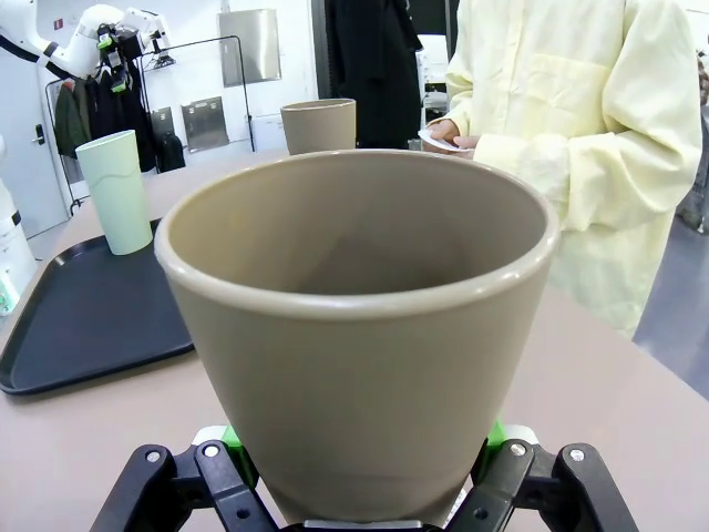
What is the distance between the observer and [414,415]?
0.218ft

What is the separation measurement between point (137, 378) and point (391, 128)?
6.840 ft

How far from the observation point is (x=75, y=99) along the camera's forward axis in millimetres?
2793

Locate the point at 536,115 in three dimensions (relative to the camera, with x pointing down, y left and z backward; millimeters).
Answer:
(-222, -248, -486)

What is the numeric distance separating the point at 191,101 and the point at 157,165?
2.378ft

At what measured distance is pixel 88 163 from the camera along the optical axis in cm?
40.9

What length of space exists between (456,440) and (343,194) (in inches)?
2.92

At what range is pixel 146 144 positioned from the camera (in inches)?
131.32

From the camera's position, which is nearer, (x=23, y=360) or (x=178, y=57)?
(x=23, y=360)

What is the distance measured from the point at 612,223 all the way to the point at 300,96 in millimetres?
4061

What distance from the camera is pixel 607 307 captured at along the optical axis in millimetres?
528

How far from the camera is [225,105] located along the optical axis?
367.5 cm

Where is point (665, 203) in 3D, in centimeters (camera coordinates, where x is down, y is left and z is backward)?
(-9.4, -39.5, -40.0)

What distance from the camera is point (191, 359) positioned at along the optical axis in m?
0.305

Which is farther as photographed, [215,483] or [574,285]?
[574,285]

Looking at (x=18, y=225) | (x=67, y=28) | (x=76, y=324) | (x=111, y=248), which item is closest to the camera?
(x=76, y=324)

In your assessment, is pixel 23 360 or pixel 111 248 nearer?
pixel 23 360

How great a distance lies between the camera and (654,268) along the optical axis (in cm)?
50.0

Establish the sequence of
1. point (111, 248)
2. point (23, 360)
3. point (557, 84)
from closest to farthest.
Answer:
point (23, 360) → point (557, 84) → point (111, 248)

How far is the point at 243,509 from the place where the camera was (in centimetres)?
7.6

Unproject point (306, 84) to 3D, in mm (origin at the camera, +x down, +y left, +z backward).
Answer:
(-2036, 536, -3913)

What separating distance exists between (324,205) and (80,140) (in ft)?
13.122

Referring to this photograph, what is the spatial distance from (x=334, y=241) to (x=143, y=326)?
300 millimetres
